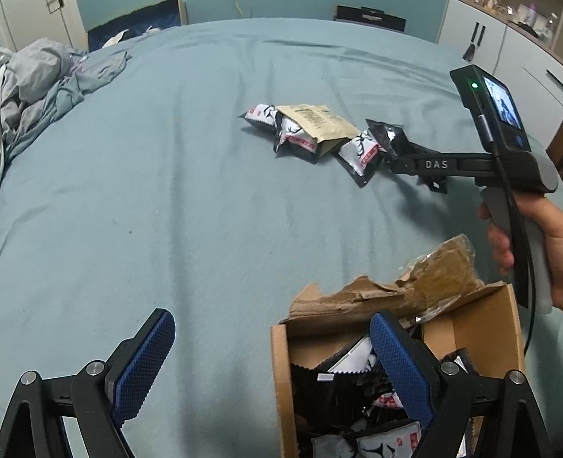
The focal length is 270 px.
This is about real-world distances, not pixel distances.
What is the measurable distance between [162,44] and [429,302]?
0.786 meters

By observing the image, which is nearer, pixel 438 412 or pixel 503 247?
pixel 438 412

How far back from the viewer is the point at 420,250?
241mm

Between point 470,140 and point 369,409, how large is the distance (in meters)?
0.424

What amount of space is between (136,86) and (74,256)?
1.189 feet

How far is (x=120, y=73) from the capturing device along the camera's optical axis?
453 mm

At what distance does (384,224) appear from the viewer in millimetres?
255

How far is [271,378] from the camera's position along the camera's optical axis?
0.178 meters

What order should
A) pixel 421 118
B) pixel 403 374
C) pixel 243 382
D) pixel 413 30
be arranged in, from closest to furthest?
pixel 403 374 < pixel 243 382 < pixel 421 118 < pixel 413 30

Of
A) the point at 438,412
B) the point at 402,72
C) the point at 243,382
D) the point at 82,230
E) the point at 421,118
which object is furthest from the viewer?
the point at 402,72

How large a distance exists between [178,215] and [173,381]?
6.12 inches

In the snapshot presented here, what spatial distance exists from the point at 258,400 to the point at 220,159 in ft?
0.806

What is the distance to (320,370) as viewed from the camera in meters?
0.152

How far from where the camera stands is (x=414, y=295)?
13.2cm

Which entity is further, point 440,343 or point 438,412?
point 440,343

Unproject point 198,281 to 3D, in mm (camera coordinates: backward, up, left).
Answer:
(-217, -44, 70)

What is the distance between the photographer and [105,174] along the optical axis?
281mm

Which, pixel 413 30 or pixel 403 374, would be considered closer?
pixel 403 374

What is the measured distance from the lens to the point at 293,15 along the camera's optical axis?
124.8 centimetres

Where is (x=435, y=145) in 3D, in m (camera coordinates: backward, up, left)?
(-0.327, 0.121, -0.221)

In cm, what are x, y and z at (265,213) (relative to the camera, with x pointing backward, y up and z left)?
(-25.5, 1.4, 1.5)

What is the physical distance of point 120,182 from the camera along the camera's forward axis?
0.273 m

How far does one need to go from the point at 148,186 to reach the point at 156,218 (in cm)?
4.7
